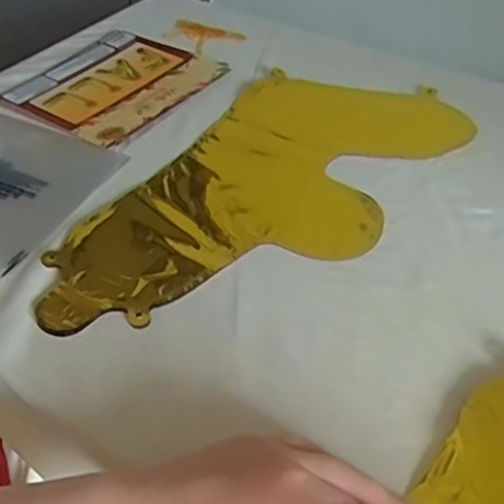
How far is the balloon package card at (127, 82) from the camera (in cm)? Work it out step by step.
Endpoints: (0, 99), (227, 66)
Real size: about 24.7 cm
Size in pixels = sqrt((227 - 0)^2 + (99 - 66)^2) = 229 px
Focal length: about 630 px
Distance = focal length * real size / size in pixels = 630 * 24.7 / 229 = 68.0 cm
